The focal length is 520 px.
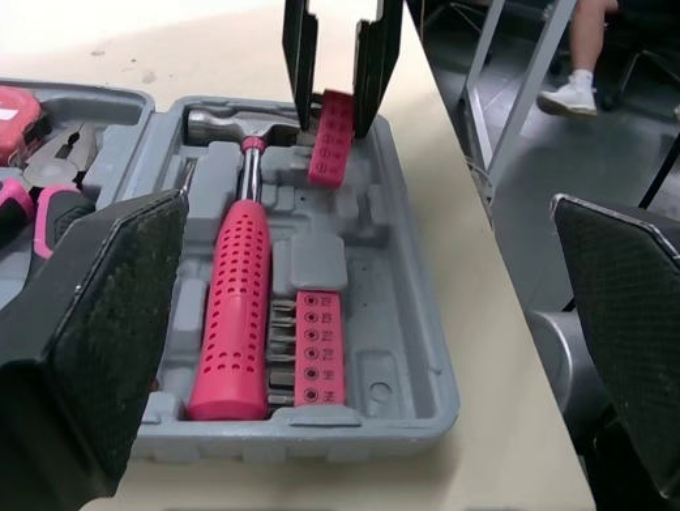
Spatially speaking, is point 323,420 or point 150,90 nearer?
point 323,420

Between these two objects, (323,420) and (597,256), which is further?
(323,420)

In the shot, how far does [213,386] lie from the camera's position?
14.7 cm

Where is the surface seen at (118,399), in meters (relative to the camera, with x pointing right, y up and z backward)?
(-0.030, -0.019, -0.069)

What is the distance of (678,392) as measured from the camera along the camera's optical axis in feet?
0.22

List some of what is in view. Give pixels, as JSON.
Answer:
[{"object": "person", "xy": [659, 5]}]

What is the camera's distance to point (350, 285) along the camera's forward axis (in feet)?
0.66

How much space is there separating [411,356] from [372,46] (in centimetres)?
14.5

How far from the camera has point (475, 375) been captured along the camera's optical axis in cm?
18.0

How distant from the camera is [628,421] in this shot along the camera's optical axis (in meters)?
0.08

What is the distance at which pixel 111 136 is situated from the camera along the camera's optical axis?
251 millimetres

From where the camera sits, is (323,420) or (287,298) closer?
(323,420)

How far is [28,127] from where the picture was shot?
241mm

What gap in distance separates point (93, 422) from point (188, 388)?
9.8cm

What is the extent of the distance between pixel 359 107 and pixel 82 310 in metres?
0.20

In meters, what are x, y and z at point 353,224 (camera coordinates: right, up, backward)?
(0.005, 0.014, -0.220)

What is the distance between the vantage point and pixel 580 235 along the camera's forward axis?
0.09 metres

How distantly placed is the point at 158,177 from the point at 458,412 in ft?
0.51
